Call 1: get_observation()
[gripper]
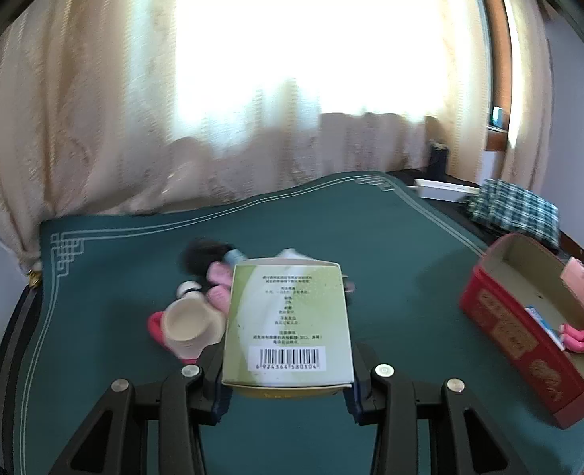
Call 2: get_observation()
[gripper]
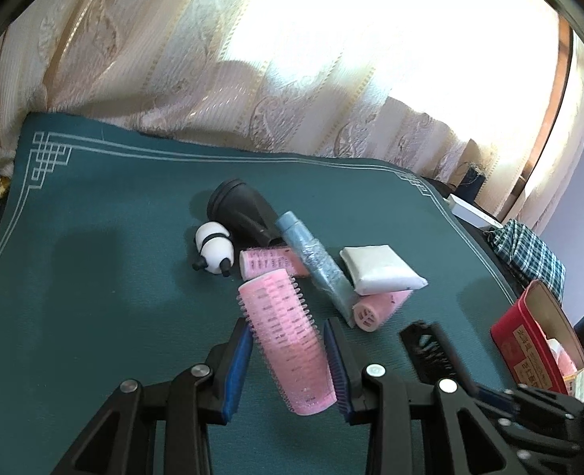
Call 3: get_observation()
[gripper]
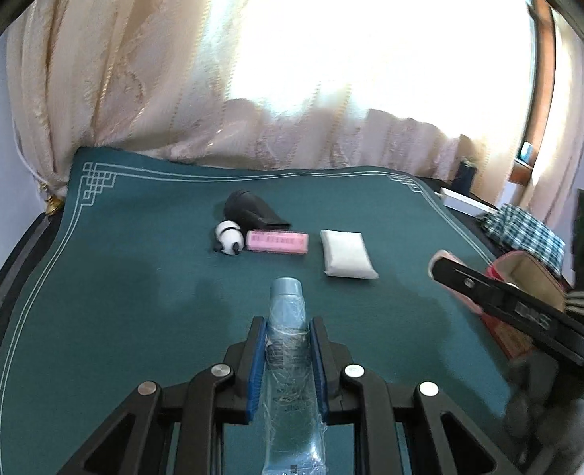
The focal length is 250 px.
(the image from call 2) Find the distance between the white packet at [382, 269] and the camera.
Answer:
Roughly 18.8 cm
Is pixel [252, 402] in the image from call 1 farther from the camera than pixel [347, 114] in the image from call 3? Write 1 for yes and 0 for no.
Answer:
0
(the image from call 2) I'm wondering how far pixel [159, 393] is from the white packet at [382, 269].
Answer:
Roughly 17.6 cm
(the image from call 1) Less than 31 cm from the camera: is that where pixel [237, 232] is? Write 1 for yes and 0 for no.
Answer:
0
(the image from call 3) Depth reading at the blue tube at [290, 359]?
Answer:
Roughly 9.9 cm
